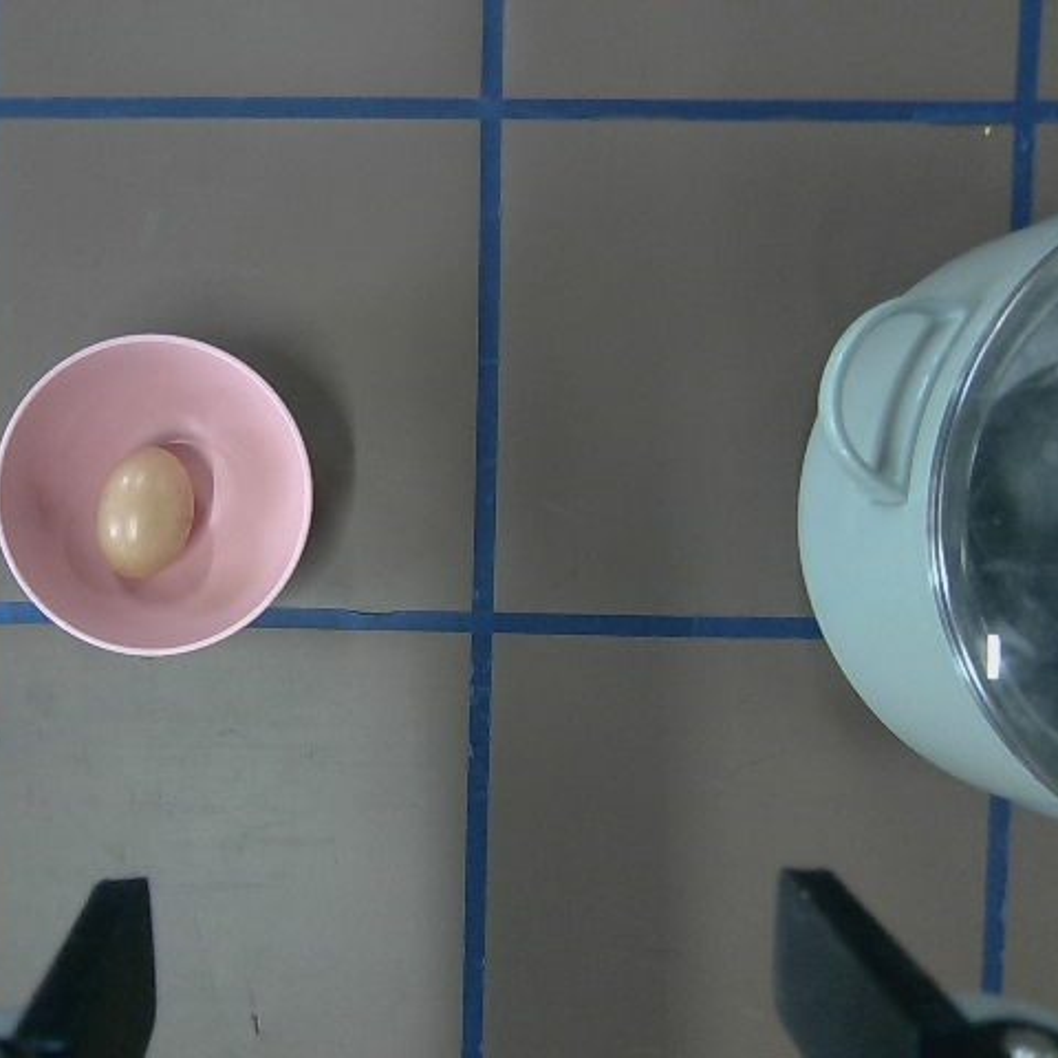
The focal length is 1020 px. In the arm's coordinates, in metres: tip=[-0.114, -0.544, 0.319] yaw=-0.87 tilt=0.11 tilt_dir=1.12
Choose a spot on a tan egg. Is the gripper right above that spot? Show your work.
Tan egg: at (146, 497)
Spot straight below the gripper: (434, 652)
Gap right in the picture: about -0.125 m
Gap up in the picture: about 0.072 m
Picture right, in the arm's axes = (cos(yaw), sin(yaw)) = (cos(-0.87), sin(-0.87)) = (0.645, -0.764)
Picture up, in the arm's axes = (-sin(yaw), cos(yaw)) = (0.764, 0.645)
Move = gap right * picture right + gap up * picture up = -0.125 * (0.645, -0.764) + 0.072 * (0.764, 0.645) = (-0.026, 0.142) m
Target = tip + move = (-0.114, -0.544) + (-0.026, 0.142) = (-0.140, -0.402) m
Length of the move = sqrt((-0.026)^2 + 0.142^2) = 0.144 m
Lined up (within 0.02 m)? 0.144 >= 0.02, so no
